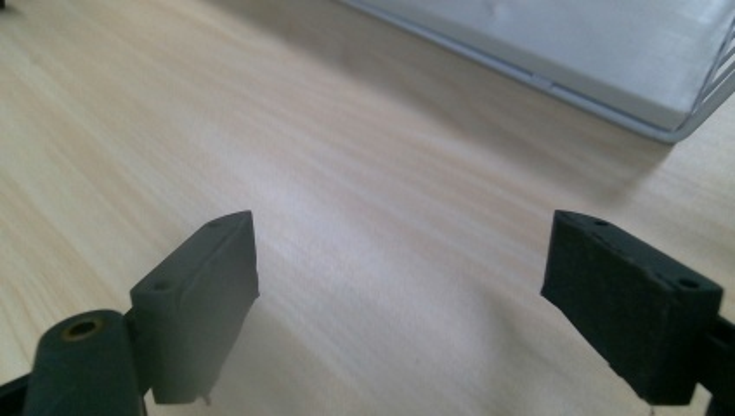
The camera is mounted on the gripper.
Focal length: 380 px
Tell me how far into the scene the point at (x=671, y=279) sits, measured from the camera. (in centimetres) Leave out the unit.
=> 6.5
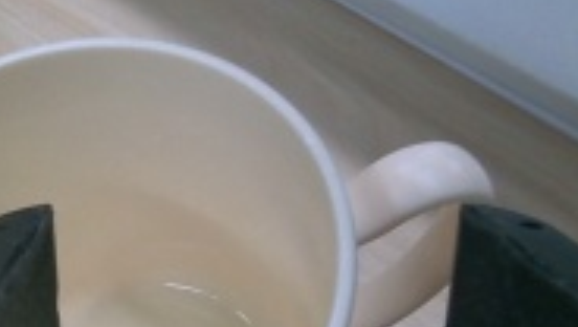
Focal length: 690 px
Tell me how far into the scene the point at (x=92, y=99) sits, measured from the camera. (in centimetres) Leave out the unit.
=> 12.7
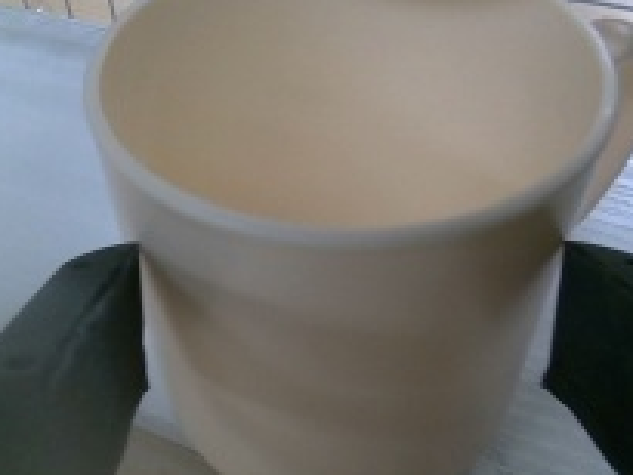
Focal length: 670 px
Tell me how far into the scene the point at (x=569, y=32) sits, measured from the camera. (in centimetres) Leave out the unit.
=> 10.6
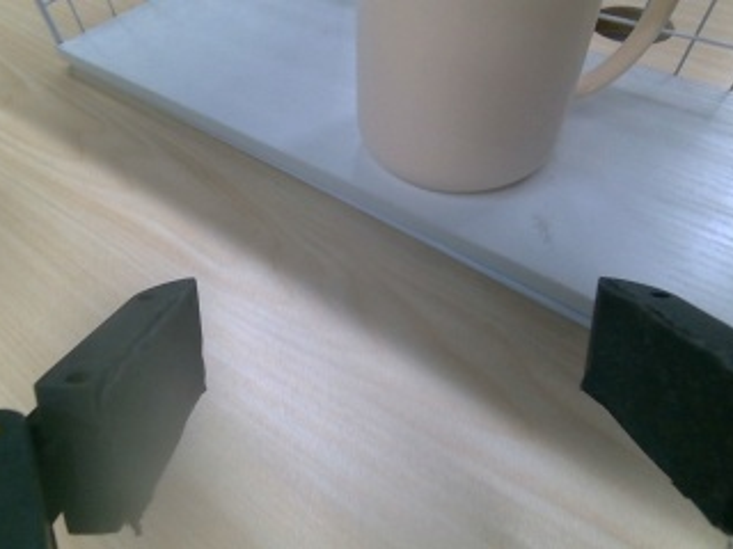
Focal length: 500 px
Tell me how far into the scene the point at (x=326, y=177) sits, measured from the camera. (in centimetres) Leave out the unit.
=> 21.4
